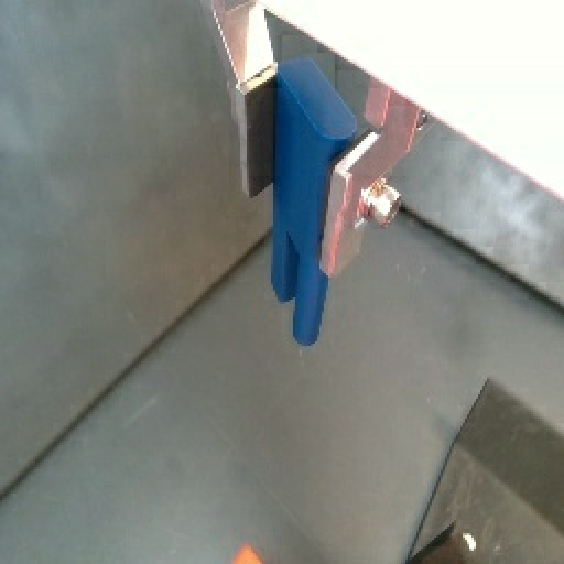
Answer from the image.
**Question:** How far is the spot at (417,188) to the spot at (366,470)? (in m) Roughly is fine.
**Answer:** 0.22 m.

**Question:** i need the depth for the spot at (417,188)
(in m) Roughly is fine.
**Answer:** 0.35 m.

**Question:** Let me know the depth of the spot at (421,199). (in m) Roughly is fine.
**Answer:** 0.35 m.

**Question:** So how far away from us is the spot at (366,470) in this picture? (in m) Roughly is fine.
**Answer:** 0.24 m.

